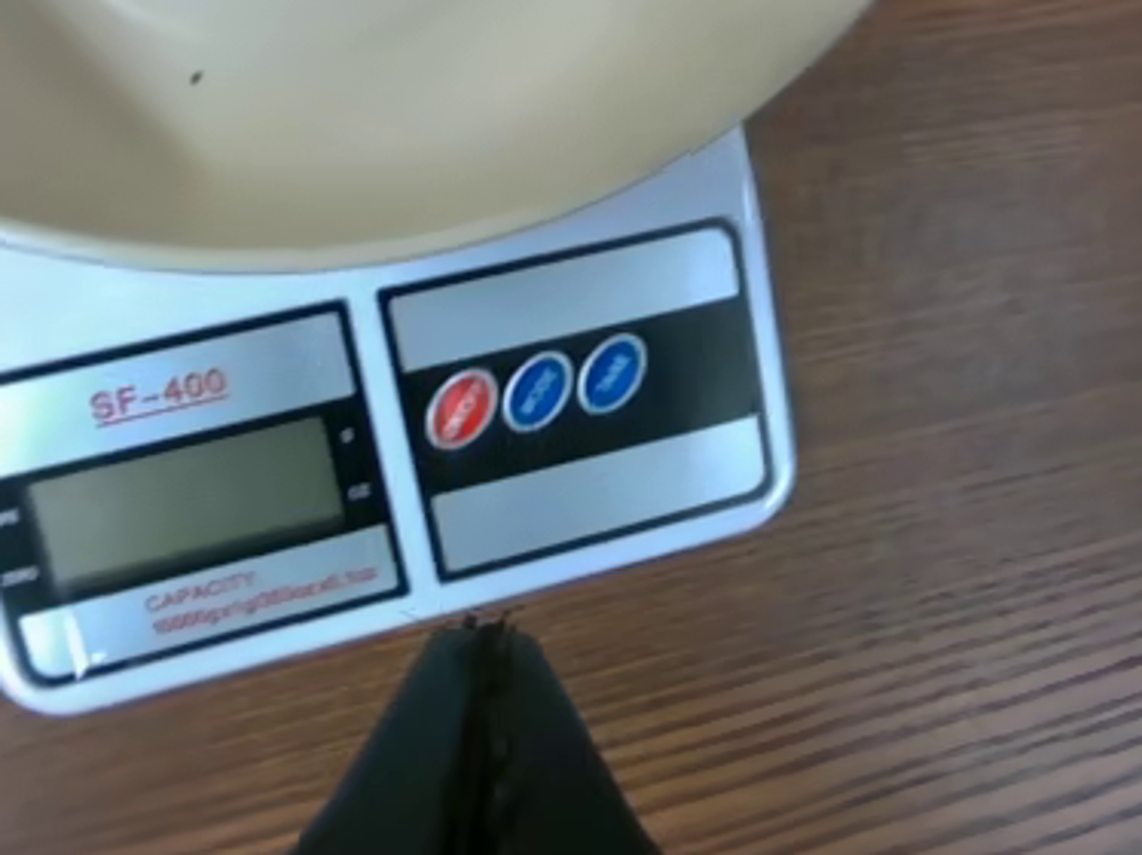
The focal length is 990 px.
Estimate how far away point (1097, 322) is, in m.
0.224
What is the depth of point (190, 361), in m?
0.168
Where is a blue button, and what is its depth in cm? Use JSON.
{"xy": [612, 371], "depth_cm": 18.3}
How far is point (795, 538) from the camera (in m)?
0.212
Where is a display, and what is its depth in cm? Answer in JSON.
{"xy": [151, 511], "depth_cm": 17.0}
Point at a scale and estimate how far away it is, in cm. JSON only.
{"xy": [267, 465], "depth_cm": 17.3}
